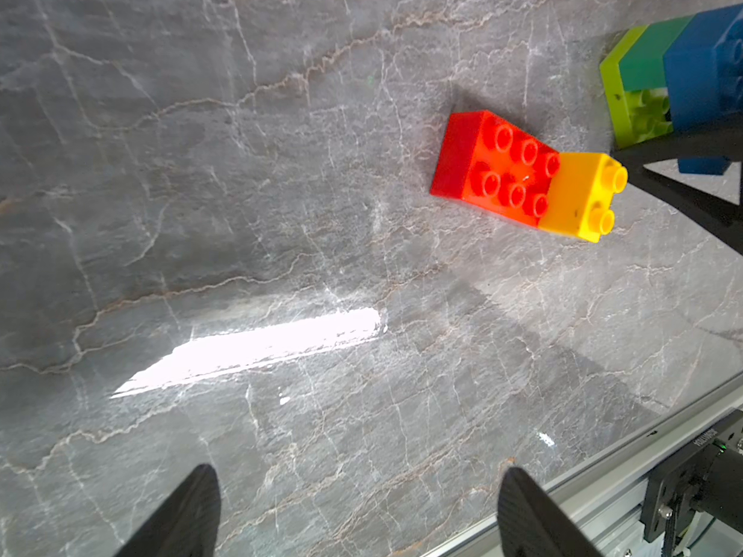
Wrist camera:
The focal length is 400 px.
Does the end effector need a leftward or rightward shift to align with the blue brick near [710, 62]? right
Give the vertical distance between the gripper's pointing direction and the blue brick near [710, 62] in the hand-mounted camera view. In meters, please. 0.082m up
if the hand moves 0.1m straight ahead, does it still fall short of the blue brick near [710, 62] yes
